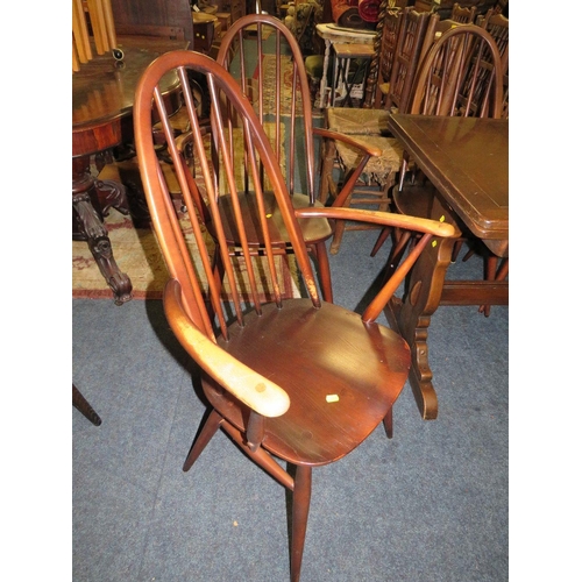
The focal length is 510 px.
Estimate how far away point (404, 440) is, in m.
1.41
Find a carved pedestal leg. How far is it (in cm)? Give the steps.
Location: (423, 311)
Edge pixels: (420, 413), (437, 199)
Apparent size = √((437 − 420)² + (413 − 199)²) = 215 px
Physical size ≈ 61.4 cm
Depth = focal length × physical size ÷ apparent size = 510 × 61.4 ÷ 215 = 145.6 cm
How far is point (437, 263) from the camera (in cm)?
130.7
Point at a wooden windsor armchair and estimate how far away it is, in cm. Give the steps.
Location: (451, 94)
Edge pixels: (388, 276), (472, 25)
Apparent size = √((472 − 388)² + (276 − 25)²) = 265 px
Physical size ≈ 88.3 cm
Depth = focal length × physical size ÷ apparent size = 510 × 88.3 ÷ 265 = 169.9 cm
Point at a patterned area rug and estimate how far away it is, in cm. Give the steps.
Location: (151, 265)
Edge pixels: (72, 258), (296, 275)
Apparent size = √((296 − 72)² + (275 − 258)²) = 225 px
Physical size ≈ 85.4 cm
Depth = focal length × physical size ÷ apparent size = 510 × 85.4 ÷ 225 = 193.6 cm
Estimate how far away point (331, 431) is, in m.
0.98
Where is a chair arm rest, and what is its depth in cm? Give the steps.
Location: (381, 219)
Edge pixels: (296, 208), (456, 229)
Apparent size = √((456 − 296)² + (229 − 208)²) = 161 px
Physical size ≈ 34.9 cm
Depth = focal length × physical size ÷ apparent size = 510 × 34.9 ÷ 161 = 110.6 cm
